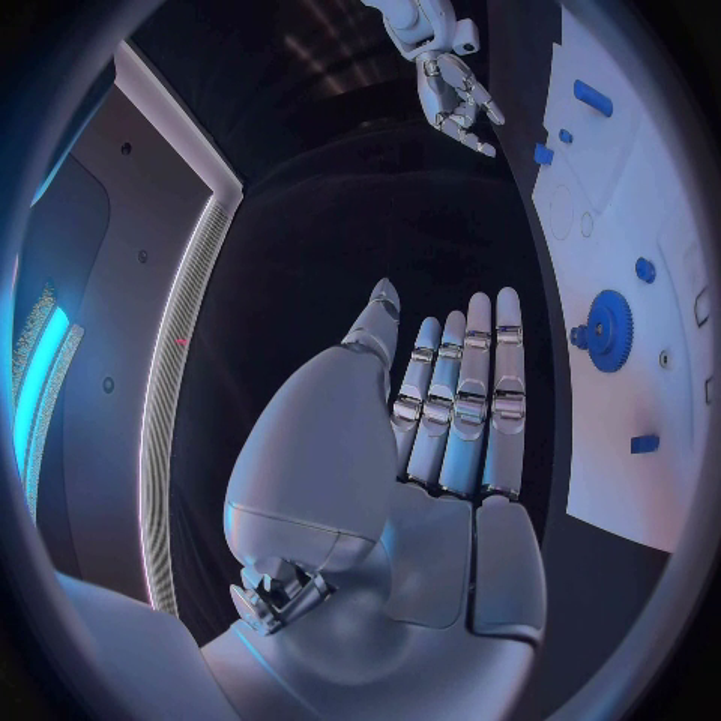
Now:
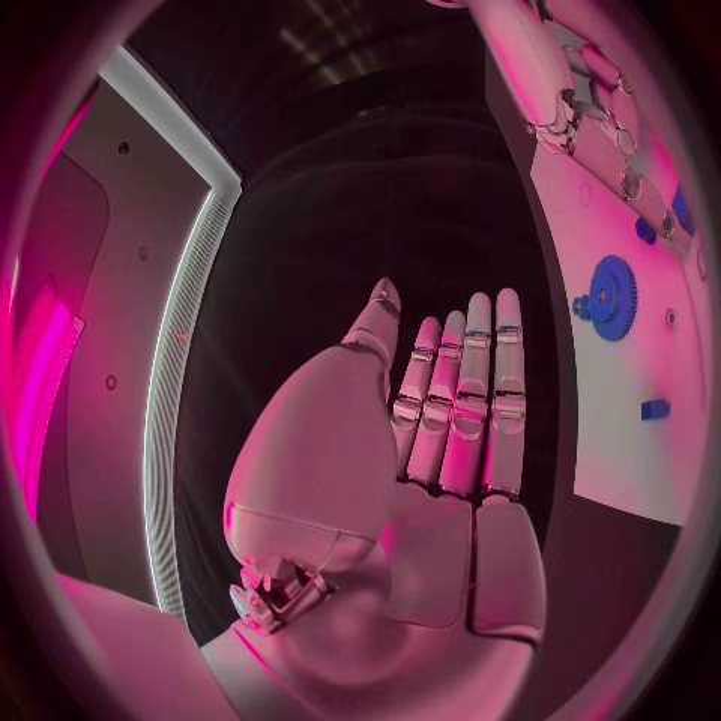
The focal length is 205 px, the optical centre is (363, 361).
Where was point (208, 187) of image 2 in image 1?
[209, 191]
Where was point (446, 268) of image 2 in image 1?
[445, 282]
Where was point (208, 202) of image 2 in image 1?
[209, 206]
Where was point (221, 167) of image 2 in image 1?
[223, 172]
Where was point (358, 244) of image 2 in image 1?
[358, 256]
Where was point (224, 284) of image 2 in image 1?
[224, 290]
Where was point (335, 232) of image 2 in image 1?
[336, 243]
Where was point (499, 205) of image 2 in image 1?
[497, 220]
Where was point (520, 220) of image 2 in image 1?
[518, 235]
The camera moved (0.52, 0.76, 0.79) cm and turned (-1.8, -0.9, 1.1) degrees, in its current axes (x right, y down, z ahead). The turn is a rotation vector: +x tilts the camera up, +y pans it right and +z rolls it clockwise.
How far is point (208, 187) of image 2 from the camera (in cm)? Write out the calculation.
In image 1: (209, 191)
Lens distortion: too large to triangulate
Estimated depth ≈ 102.7 cm
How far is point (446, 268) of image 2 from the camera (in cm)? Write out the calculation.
In image 1: (445, 282)
Lens distortion: too large to triangulate
Estimated depth ≈ 49.5 cm
